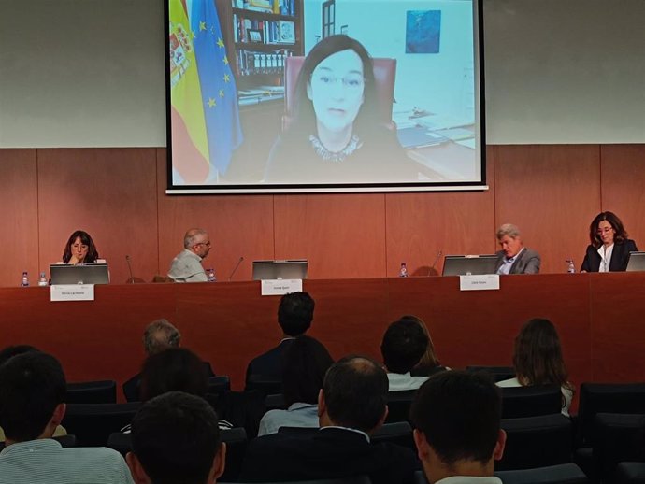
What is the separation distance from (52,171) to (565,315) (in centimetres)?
491

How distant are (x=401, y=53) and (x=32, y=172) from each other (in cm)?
373

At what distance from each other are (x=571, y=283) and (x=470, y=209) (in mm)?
2405

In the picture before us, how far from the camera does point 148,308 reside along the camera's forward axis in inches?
239

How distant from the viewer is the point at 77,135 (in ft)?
27.6

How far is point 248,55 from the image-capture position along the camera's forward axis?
8406mm

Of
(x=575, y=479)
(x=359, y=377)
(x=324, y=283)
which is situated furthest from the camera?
(x=324, y=283)

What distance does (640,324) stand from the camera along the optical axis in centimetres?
637

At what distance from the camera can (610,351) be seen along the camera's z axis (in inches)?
250

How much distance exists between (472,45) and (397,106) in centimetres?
96

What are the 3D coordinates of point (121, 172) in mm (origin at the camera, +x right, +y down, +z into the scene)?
(-1918, -666, 8359)

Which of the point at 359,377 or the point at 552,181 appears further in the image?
the point at 552,181

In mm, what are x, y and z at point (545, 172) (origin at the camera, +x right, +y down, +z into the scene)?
(2254, -704, 8836)

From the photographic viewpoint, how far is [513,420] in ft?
9.02

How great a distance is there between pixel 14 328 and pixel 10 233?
2.52 m

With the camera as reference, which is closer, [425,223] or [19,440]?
[19,440]

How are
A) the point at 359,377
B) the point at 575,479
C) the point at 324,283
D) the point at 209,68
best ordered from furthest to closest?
the point at 209,68, the point at 324,283, the point at 359,377, the point at 575,479

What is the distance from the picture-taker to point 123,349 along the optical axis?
6.06 metres

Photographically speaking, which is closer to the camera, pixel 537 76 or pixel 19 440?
pixel 19 440

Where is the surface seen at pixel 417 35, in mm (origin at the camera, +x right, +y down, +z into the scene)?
(929, -2017, 8555)

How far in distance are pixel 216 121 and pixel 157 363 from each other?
18.5 ft

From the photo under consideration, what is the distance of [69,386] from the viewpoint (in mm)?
4219

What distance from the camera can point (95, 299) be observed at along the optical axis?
237 inches
